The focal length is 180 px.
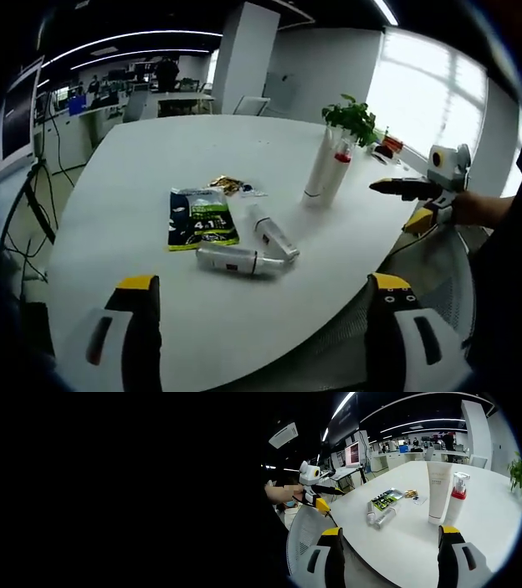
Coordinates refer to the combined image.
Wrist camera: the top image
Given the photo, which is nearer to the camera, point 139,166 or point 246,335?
point 246,335

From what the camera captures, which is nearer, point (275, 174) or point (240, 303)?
point (240, 303)

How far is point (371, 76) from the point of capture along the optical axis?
1785 millimetres

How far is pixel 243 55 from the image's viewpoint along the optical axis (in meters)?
2.215

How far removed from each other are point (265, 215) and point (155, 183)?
0.905 feet

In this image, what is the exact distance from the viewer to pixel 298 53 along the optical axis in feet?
8.530

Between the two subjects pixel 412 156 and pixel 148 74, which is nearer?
pixel 412 156

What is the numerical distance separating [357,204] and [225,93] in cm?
280.6

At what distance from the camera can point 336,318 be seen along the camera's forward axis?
0.199 m

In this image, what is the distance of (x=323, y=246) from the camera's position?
1.026 ft

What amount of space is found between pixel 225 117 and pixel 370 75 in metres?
2.377

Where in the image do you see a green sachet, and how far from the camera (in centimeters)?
(201,218), 30.5 centimeters

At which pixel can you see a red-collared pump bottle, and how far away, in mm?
(337,174), 375 mm

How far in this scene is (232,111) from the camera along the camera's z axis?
2.801 meters

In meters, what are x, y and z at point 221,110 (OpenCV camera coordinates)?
(-0.656, -1.425, 2.683)

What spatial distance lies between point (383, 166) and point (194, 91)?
3715mm

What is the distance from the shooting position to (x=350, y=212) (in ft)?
1.384

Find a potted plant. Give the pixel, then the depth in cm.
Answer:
(352, 117), 88.6 cm

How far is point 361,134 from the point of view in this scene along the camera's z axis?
0.915 m

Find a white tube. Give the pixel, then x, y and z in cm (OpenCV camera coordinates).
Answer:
(318,171), at (11.8, -5.1, 35.0)

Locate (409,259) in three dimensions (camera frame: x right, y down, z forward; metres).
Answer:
(0.299, 0.129, 0.244)

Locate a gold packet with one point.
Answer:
(229, 185)
